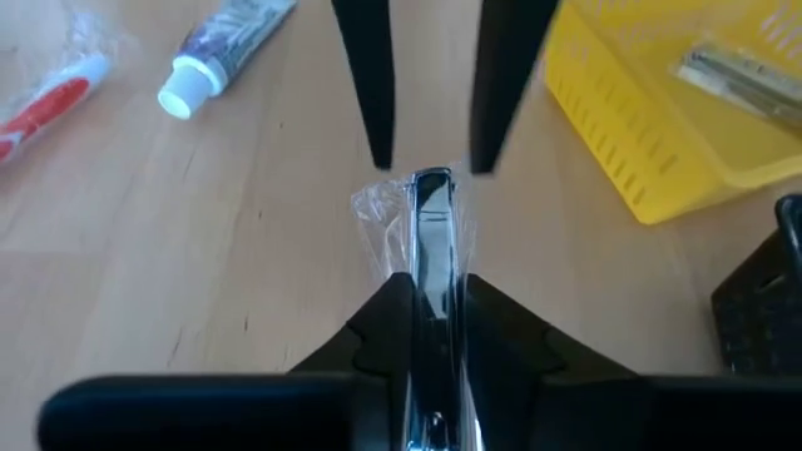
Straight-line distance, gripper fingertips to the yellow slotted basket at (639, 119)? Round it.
4 inches
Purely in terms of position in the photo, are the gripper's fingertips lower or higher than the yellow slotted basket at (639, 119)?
lower
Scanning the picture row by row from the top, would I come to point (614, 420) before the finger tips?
no
